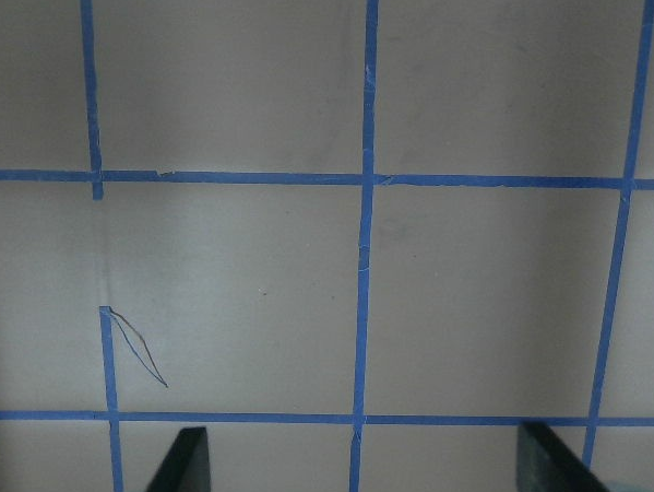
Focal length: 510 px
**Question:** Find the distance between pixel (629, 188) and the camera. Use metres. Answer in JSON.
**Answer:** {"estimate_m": 0.474}

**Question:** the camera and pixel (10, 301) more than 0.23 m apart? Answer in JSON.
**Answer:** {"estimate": true}

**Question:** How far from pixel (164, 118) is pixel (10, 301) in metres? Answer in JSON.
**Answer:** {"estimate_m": 0.233}

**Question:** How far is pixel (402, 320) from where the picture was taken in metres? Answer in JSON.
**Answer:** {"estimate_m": 0.496}

